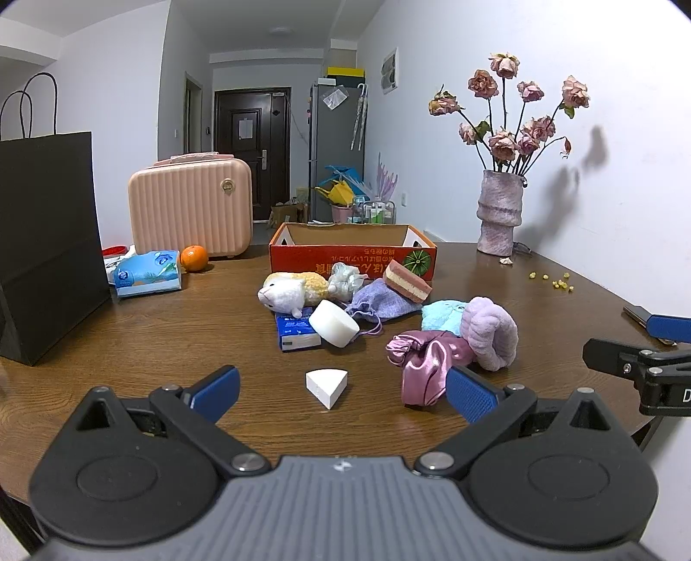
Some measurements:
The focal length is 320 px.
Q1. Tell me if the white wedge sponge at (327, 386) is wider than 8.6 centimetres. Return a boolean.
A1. False

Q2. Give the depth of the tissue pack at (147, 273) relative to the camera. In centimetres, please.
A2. 52.2 centimetres

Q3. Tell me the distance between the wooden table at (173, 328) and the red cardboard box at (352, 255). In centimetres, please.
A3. 34.8 centimetres

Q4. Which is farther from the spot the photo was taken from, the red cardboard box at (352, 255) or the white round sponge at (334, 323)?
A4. The red cardboard box

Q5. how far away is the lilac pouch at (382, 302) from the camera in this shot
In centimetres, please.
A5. 48.4 centimetres

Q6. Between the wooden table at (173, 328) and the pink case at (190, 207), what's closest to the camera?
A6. The wooden table

